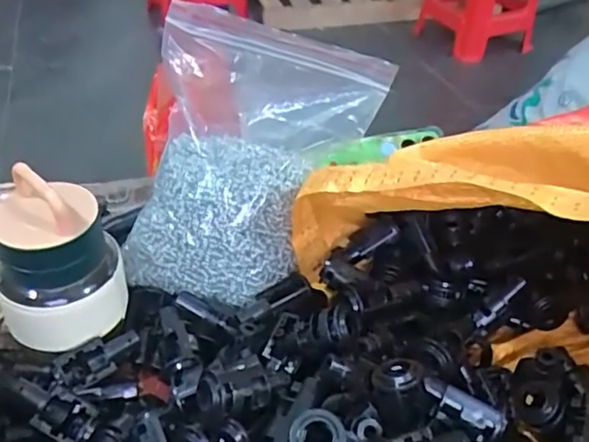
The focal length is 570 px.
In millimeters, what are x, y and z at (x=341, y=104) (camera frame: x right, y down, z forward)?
(35, -87, 417)

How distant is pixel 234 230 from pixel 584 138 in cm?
21.3

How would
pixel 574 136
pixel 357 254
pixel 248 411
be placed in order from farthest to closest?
1. pixel 357 254
2. pixel 248 411
3. pixel 574 136

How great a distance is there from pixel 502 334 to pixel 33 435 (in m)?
0.322

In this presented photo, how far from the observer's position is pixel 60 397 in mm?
325

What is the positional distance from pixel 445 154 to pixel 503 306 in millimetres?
133

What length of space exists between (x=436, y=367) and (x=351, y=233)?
0.446ft

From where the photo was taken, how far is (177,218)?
0.382m

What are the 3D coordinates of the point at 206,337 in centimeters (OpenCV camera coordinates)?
(-5.9, 7.7, 37.8)

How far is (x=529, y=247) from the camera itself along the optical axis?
0.430 m

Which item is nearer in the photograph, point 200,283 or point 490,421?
point 490,421

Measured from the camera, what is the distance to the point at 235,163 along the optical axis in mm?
402

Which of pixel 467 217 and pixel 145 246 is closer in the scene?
pixel 145 246

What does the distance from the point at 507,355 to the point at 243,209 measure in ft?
0.691

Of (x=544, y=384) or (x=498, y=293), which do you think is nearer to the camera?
(x=544, y=384)

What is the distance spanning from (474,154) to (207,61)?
0.192 meters

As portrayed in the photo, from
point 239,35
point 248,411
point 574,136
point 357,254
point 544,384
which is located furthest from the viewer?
point 357,254

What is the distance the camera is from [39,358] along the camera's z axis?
36.3cm

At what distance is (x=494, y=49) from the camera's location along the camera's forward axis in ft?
7.918

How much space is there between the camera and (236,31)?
376 mm

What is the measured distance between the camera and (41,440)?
0.331 m

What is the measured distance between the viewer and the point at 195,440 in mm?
304

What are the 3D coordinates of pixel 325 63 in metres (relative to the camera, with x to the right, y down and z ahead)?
(0.022, -0.114, 0.406)
